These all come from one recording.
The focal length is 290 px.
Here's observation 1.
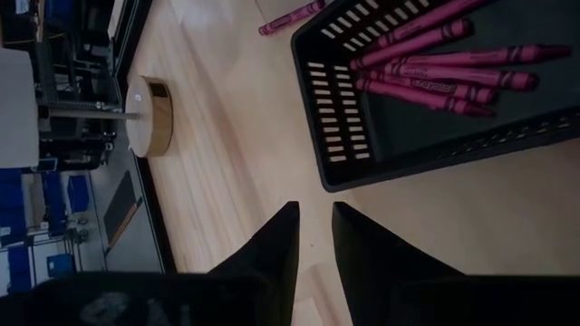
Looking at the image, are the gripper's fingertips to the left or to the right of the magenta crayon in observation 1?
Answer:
left
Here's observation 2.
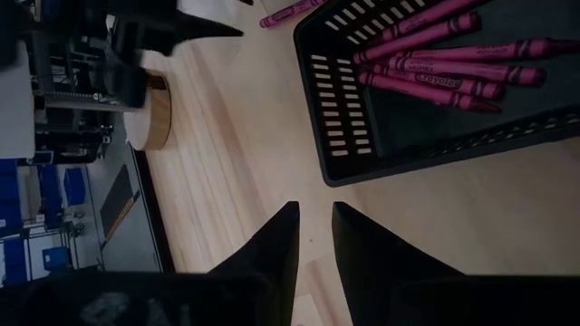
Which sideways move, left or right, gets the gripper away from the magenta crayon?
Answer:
left
